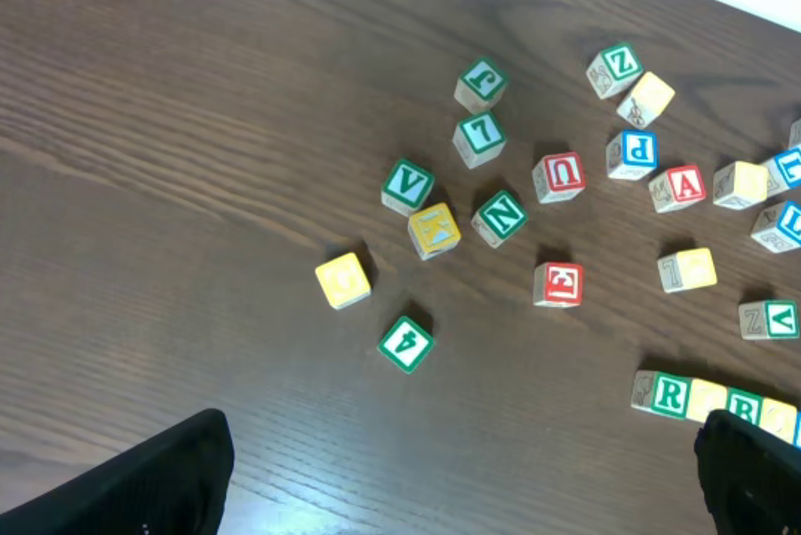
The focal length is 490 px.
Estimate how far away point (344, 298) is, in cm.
33.7
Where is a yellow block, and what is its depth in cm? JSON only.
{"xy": [706, 392], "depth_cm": 36.6}
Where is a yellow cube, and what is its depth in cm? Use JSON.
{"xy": [343, 279], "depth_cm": 34.1}
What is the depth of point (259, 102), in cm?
38.4
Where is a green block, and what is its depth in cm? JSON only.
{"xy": [670, 398], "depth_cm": 36.1}
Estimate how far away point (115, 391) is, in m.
0.333
